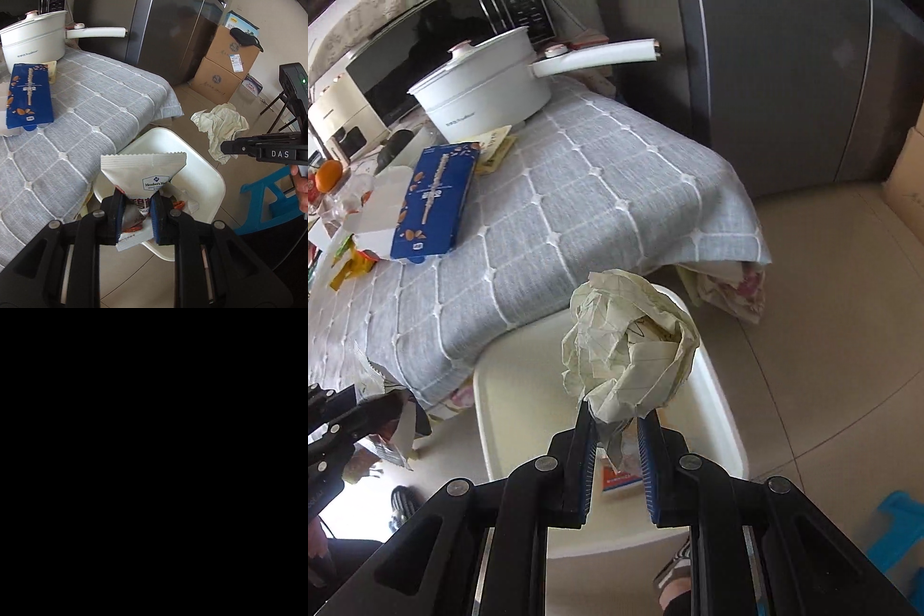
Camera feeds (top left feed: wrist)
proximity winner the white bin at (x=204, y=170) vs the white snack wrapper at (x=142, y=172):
the white snack wrapper
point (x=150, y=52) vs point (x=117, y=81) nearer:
point (x=117, y=81)
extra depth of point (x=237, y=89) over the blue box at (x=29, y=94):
1.35 meters
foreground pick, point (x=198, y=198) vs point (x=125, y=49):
point (x=198, y=198)
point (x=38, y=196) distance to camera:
0.14 meters
